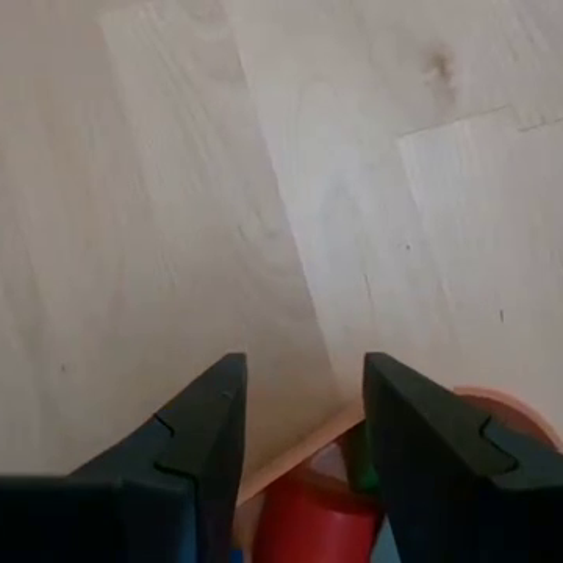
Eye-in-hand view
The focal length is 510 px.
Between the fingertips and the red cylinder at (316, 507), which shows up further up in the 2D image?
the fingertips
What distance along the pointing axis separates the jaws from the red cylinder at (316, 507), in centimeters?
2.6
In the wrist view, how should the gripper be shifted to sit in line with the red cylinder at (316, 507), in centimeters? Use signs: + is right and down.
+0.8, +6.4
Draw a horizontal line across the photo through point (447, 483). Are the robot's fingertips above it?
yes
